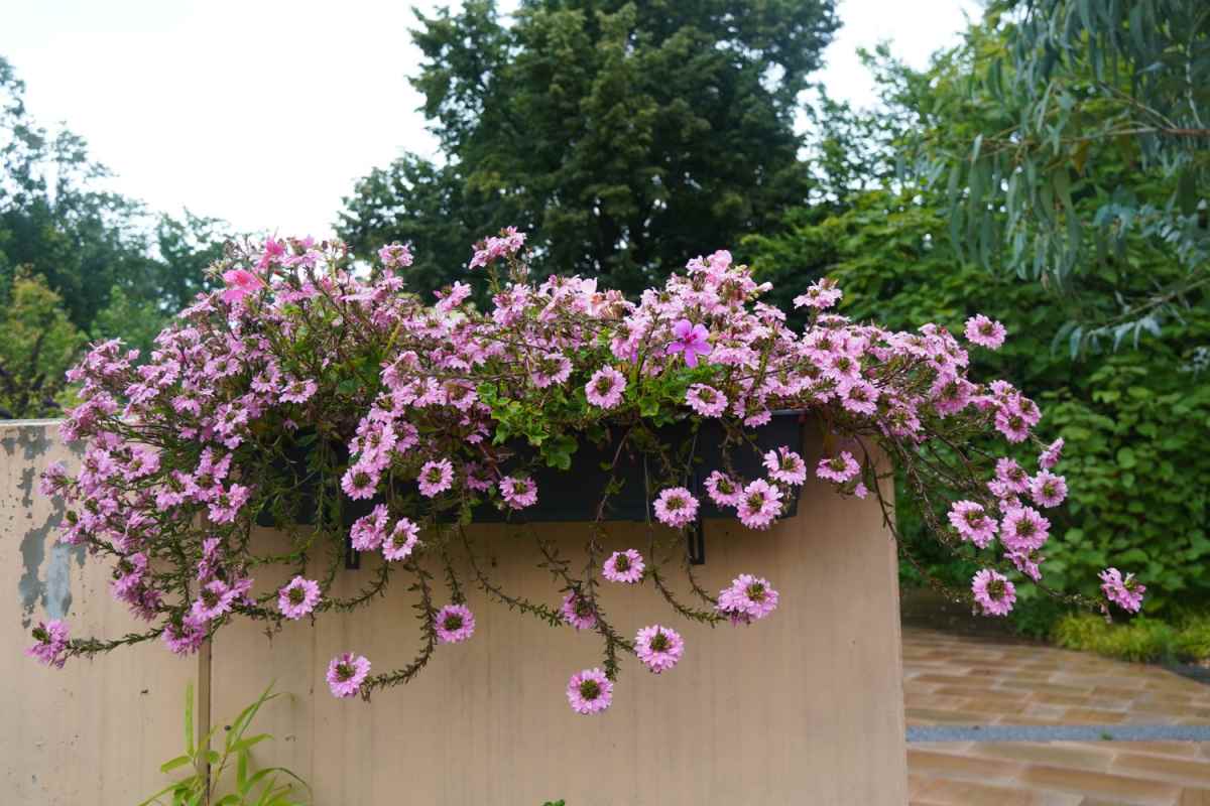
(1) Along its longest axis, how long is the cluster of pink flowers?
Solution: 4.8 feet.
(2) Where along the depth axis is the cluster of pink flowers, counting from the camera?
Solution: 6.1 feet.
(3) How big is the black window box planter along its longest side?
Solution: 2.6 feet.
(4) how far is the black window box planter located at (591, 479) from the cluster of pink flowers located at (471, 430) in real life
Solution: 0.6 feet.
(5) i need the depth for the black window box planter
Solution: 6.3 feet.
